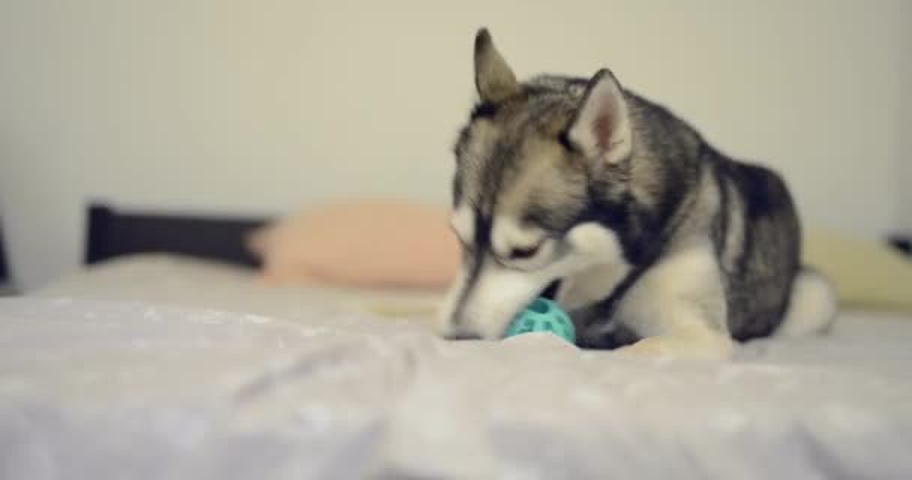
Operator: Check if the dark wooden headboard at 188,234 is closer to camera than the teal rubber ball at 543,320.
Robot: no
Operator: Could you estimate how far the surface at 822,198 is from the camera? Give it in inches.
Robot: 100 inches
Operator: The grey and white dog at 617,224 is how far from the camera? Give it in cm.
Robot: 160 centimetres
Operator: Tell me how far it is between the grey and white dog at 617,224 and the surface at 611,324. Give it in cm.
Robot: 18 centimetres
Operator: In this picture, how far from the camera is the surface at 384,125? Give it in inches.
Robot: 101 inches
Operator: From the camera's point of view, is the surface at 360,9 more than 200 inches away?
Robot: no
